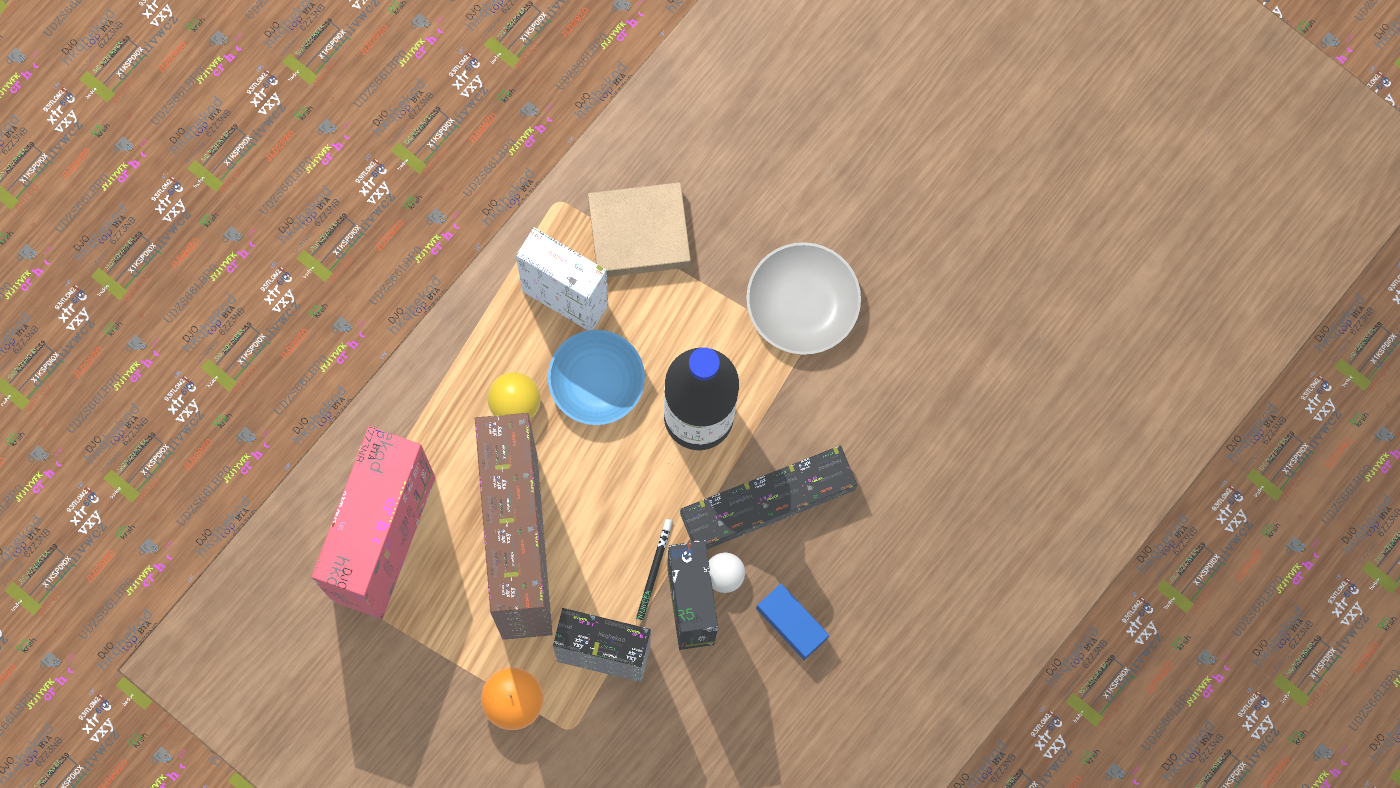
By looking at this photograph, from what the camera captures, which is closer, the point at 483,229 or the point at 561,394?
the point at 561,394

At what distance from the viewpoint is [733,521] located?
10.536 feet

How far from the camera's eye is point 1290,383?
4039 millimetres

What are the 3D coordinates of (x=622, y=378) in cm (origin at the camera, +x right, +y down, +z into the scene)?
(-8.4, -1.7, 327.5)

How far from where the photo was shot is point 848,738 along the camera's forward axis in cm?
321.4

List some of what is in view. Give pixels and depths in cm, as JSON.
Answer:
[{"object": "bowl", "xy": [803, 298], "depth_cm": 329.5}, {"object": "ball", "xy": [726, 572], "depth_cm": 320.1}]

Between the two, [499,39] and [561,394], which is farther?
[499,39]

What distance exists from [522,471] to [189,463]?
44.05 inches

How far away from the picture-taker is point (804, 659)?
3.22m

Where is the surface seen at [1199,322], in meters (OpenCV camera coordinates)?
(0.545, -0.078, 3.303)

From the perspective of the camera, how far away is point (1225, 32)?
3363mm

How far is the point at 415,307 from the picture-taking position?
403.6cm

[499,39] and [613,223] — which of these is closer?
[613,223]

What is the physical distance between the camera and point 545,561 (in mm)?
3197

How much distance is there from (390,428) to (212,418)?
80.2cm

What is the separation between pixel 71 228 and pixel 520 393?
1077 millimetres

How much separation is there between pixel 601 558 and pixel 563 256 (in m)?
0.34

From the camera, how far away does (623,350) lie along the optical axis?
10.728 ft
